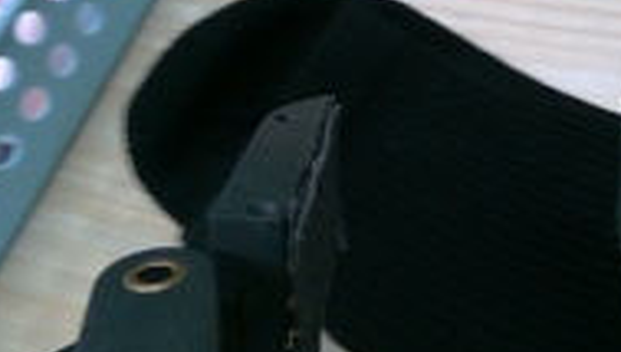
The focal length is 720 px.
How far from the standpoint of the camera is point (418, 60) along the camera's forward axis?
7.80 inches

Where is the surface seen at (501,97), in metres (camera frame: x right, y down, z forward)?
(0.052, -0.021, 0.189)

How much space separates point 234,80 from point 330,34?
0.03m

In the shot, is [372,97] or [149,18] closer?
[372,97]

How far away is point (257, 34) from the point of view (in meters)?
0.21

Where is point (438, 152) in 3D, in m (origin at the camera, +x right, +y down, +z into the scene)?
(0.034, -0.006, 0.187)

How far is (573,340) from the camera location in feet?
0.52

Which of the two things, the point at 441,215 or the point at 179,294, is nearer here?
the point at 179,294

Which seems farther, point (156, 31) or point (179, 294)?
point (156, 31)

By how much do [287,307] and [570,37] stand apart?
15.4 cm

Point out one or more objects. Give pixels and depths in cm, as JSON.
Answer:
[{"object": "black sock", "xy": [494, 208], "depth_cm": 17.6}]

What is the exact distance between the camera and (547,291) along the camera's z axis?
165mm

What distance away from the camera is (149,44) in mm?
242

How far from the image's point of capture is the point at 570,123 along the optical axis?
0.18 m

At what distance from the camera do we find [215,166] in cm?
20.3

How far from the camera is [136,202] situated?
218 mm
